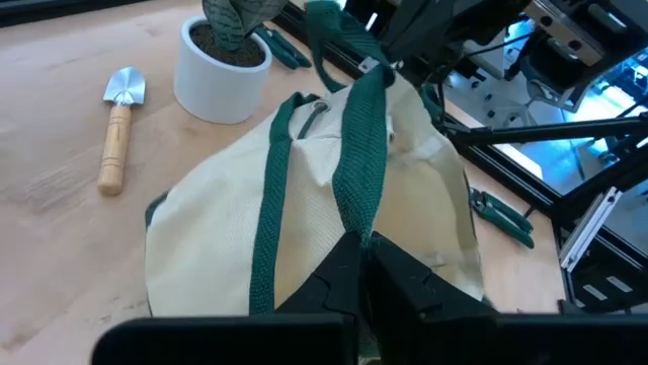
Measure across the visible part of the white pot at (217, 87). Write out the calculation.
True size ≈ 8.7 cm
Opposite edges: (178, 60), (262, 86)
Size in the image = √((262 − 178)² + (86 − 60)²) = 88 px
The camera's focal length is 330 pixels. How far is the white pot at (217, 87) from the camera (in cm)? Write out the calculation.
Distance from the camera = focal length × true size / size in the image = 330 × 8.7 / 88 = 32.6 cm
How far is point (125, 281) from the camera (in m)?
0.233
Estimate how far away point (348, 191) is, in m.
0.113
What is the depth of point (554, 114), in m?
3.410
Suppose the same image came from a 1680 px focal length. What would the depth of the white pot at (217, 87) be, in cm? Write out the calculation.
Distance from the camera = focal length × true size / size in the image = 1680 × 8.7 / 88 = 166.1 cm
